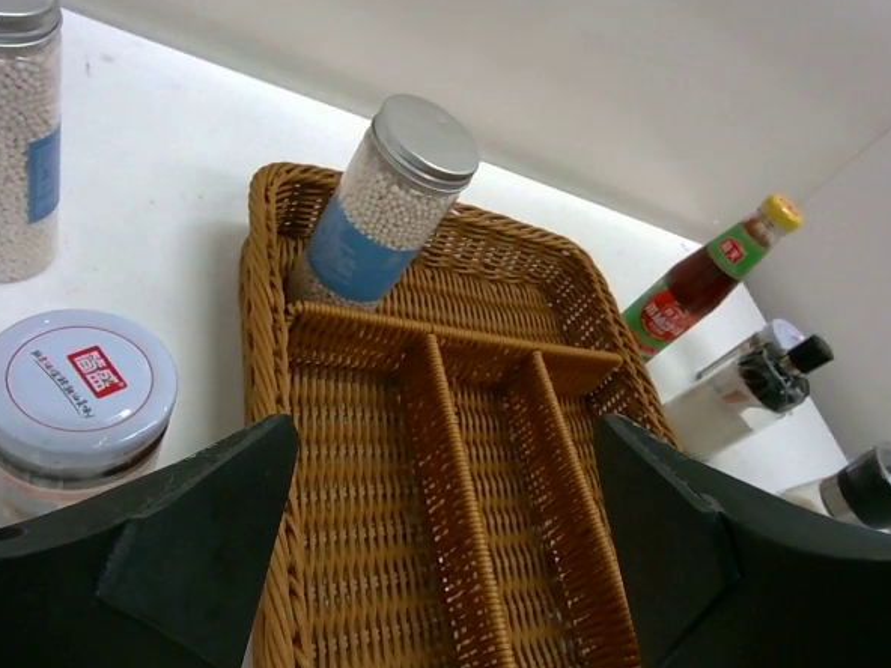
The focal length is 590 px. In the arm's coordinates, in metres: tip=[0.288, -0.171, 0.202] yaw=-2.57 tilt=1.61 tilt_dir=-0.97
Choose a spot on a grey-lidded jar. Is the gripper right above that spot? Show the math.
Grey-lidded jar: at (414, 163)
Going straight down, the gripper lands at: (284, 593)
Gap right in the picture ≈ -0.004 m
Gap up in the picture ≈ 0.177 m
Picture right, in the arm's axes = (cos(yaw), sin(yaw)) = (cos(-2.57), sin(-2.57)) = (-0.841, -0.541)
Picture up, in the arm's axes = (-sin(yaw), cos(yaw)) = (0.541, -0.841)
Move = gap right * picture right + gap up * picture up = -0.004 * (-0.841, -0.541) + 0.177 * (0.541, -0.841) = (0.099, -0.147) m
New position = tip + move = (0.288, -0.171) + (0.099, -0.147) = (0.387, -0.318) m
Distance to move = sqrt(0.099^2 + (-0.147)^2) = 0.177 m
Lined up (within 0.02 m)? 0.177 >= 0.02, so no
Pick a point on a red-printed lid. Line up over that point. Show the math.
Red-printed lid: at (83, 378)
Going straight down, the gripper lands at: (284, 593)
Gap right in the picture ≈ -0.094 m
Gap up in the picture ≈ 0.046 m
Picture right, in the arm's axes = (cos(yaw), sin(yaw)) = (cos(-2.57), sin(-2.57)) = (-0.841, -0.541)
Picture up, in the arm's axes = (-sin(yaw), cos(yaw)) = (0.541, -0.841)
Move = gap right * picture right + gap up * picture up = -0.094 * (-0.841, -0.541) + 0.046 * (0.541, -0.841) = (0.104, 0.012) m
New position = tip + move = (0.288, -0.171) + (0.104, 0.012) = (0.392, -0.159) m
Distance to move = sqrt(0.104^2 + 0.012^2) = 0.105 m
Lined up to begin with (within 0.02 m)? 0.105 >= 0.02, so no
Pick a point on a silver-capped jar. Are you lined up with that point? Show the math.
Silver-capped jar: at (26, 20)
Going straight down, the gripper lands at: (284, 593)
Gap right in the picture ≈ -0.161 m
Gap up in the picture ≈ 0.153 m
Picture right, in the arm's axes = (cos(yaw), sin(yaw)) = (cos(-2.57), sin(-2.57)) = (-0.841, -0.541)
Picture up, in the arm's axes = (-sin(yaw), cos(yaw)) = (0.541, -0.841)
Move = gap right * picture right + gap up * picture up = -0.161 * (-0.841, -0.541) + 0.153 * (0.541, -0.841) = (0.218, -0.042) m
New position = tip + move = (0.288, -0.171) + (0.218, -0.042) = (0.506, -0.213) m
Distance to move = sqrt(0.218^2 + (-0.042)^2) = 0.222 m
Lined up (within 0.02 m)? 0.222 >= 0.02, so no
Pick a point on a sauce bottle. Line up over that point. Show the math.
Sauce bottle: at (694, 286)
Going straight down, the gripper lands at: (284, 593)
Gap right in the picture ≈ 0.277 m
Gap up in the picture ≈ 0.295 m
Picture right, in the arm's axes = (cos(yaw), sin(yaw)) = (cos(-2.57), sin(-2.57)) = (-0.841, -0.541)
Picture up, in the arm's axes = (-sin(yaw), cos(yaw)) = (0.541, -0.841)
Move = gap right * picture right + gap up * picture up = 0.277 * (-0.841, -0.541) + 0.295 * (0.541, -0.841) = (-0.073, -0.398) m
New position = tip + move = (0.288, -0.171) + (-0.073, -0.398) = (0.215, -0.569) m
Distance to move = sqrt((-0.073)^2 + (-0.398)^2) = 0.405 m
Lined up to begin with (within 0.02 m)? 0.405 >= 0.02, so no
